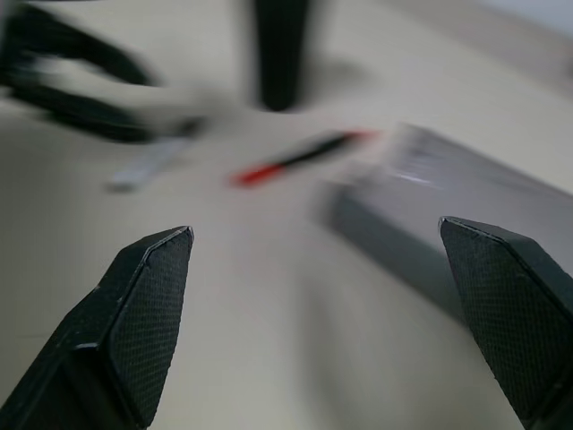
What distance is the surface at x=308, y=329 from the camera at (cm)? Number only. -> 19.1
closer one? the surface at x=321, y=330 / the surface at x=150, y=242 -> surface at x=150, y=242
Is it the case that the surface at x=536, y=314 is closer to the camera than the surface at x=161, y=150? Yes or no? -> Yes
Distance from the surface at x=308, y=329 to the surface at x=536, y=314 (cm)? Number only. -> 13.8
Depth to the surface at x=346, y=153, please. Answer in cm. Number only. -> 29.8
